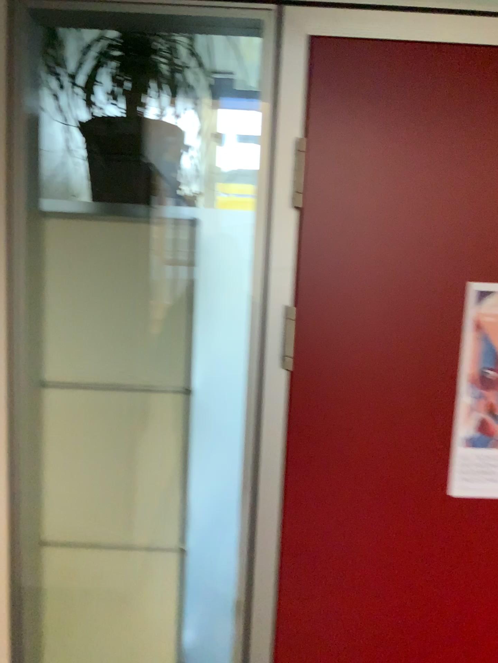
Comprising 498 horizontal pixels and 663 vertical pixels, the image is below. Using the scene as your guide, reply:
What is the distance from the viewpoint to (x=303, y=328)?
3.40 feet

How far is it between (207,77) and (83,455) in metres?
0.91

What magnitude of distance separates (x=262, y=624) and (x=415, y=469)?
0.44 meters

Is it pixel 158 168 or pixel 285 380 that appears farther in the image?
pixel 158 168

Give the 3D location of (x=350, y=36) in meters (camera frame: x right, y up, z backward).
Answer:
(0.18, 0.51, -0.98)

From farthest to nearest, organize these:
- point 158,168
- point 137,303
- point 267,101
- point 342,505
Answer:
point 158,168 > point 137,303 > point 342,505 > point 267,101

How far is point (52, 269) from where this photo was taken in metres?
1.12

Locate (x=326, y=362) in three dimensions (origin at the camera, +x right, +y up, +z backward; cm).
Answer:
(15, -7, -105)

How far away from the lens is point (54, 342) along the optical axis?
1138mm

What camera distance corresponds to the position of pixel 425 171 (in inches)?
39.6

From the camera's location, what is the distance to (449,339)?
1.04m

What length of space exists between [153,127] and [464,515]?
1055 mm

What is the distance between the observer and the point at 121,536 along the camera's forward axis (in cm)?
120

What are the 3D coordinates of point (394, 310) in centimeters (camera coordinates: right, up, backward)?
(27, 3, -103)

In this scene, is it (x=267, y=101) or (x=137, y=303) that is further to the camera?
(x=137, y=303)

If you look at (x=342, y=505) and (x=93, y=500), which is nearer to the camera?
(x=342, y=505)

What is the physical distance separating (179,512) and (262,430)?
291 millimetres

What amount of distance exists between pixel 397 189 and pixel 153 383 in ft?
2.04

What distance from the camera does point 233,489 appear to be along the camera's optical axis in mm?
1159

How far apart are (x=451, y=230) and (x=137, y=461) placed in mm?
788

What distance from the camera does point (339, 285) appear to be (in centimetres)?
103

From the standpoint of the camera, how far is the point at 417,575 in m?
1.09

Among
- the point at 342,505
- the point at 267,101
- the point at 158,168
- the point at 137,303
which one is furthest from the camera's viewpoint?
the point at 158,168
